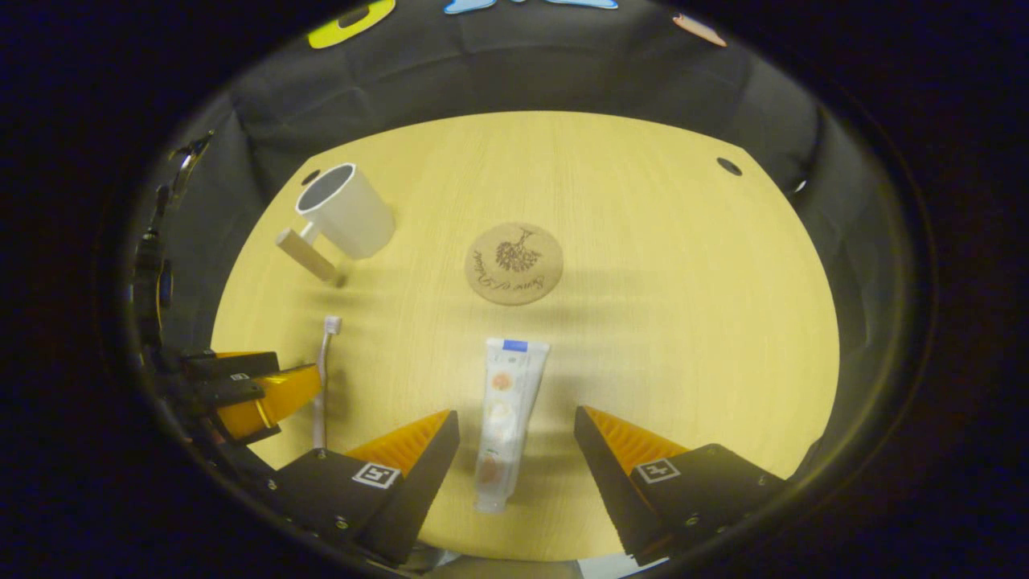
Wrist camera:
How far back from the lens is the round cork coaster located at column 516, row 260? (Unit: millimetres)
241 millimetres
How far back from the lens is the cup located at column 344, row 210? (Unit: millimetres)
189 millimetres
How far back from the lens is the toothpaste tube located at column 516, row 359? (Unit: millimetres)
200 millimetres
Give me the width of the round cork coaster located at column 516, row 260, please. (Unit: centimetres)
9.3 centimetres
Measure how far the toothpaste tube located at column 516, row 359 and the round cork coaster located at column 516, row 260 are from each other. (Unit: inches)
4.1 inches
